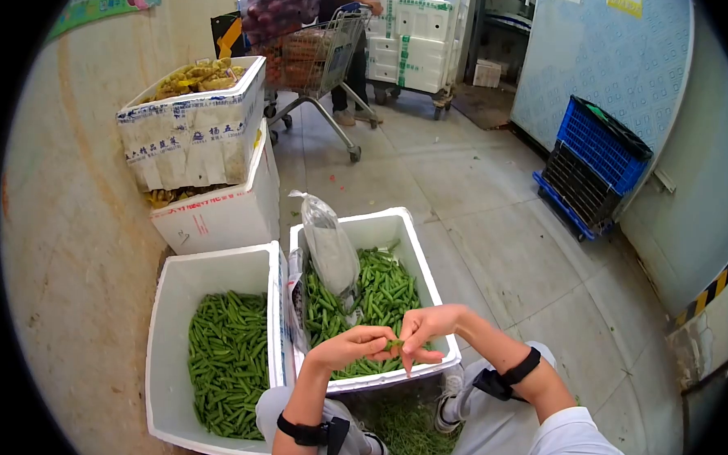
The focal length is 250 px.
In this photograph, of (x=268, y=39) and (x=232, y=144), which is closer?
(x=232, y=144)

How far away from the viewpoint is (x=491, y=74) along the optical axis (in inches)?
93.70

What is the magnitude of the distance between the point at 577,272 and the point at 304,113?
7.645 ft

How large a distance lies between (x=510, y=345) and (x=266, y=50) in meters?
1.682

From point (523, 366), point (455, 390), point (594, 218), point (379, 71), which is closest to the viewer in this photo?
point (523, 366)

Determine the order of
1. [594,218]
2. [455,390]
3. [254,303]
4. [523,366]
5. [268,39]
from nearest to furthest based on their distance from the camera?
[523,366], [455,390], [254,303], [594,218], [268,39]

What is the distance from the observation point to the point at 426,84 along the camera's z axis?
1.628 meters

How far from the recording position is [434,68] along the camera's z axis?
5.012 feet

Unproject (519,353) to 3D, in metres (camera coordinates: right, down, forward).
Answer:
(0.223, 0.188, 0.279)

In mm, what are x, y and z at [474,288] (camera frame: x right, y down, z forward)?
(445, 251, 922)

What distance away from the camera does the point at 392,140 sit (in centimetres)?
164.5

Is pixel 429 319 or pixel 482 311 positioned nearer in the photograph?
pixel 429 319

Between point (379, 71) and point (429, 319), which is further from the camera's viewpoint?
point (379, 71)

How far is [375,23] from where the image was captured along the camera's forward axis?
1.506 meters

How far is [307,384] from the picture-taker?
0.307m

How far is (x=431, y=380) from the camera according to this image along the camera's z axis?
0.719 m

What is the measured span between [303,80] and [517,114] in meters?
1.712

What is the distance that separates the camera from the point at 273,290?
60.2cm

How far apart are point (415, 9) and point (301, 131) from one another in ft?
4.202

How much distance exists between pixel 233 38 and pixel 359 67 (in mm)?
948

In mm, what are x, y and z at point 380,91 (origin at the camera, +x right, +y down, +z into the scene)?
(127, -1192, 1952)

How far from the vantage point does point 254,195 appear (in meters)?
0.737

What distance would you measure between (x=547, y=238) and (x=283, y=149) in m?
1.744
